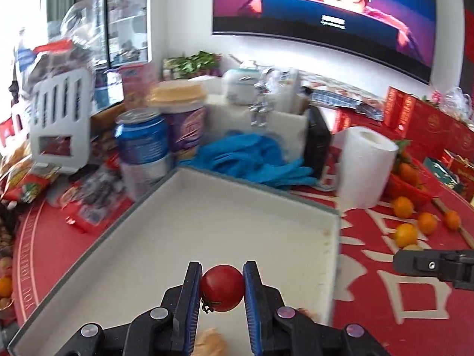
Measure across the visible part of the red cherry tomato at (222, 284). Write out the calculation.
True size: about 2.4 cm
Endpoints: (222, 264), (222, 312)
Size in the image = 312 - 264 = 48 px
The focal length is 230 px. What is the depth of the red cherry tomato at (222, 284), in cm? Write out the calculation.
Depth = focal length * true size / size in the image = 230 * 2.4 / 48 = 11.5 cm
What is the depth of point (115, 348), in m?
0.07
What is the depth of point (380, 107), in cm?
126.6
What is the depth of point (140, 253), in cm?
22.5
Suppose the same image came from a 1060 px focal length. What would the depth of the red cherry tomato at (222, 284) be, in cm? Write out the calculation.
Depth = focal length * true size / size in the image = 1060 * 2.4 / 48 = 53.0 cm
